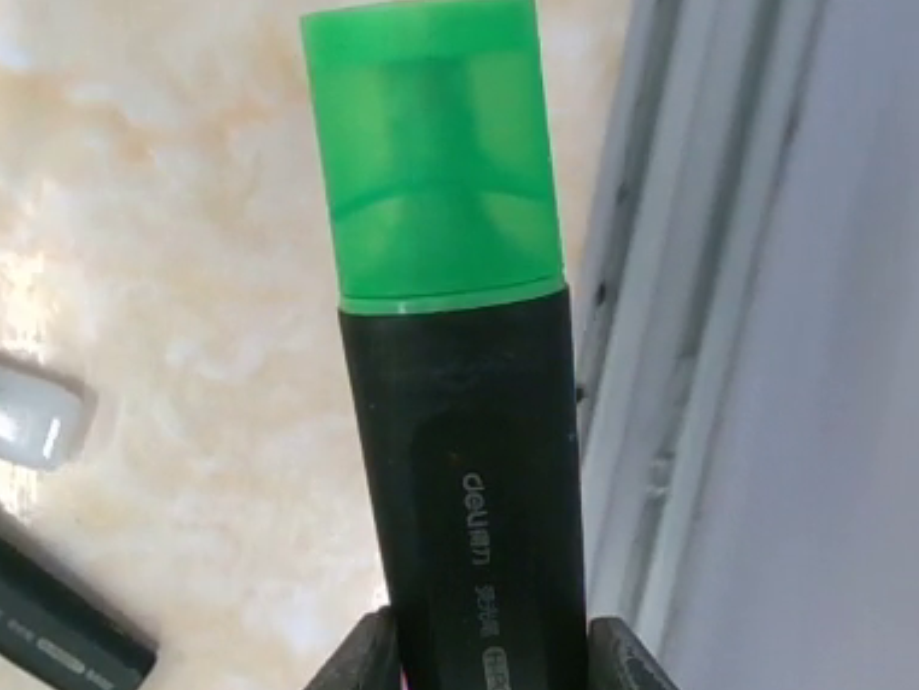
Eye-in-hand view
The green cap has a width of 0.025 meters.
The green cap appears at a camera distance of 0.107 meters.
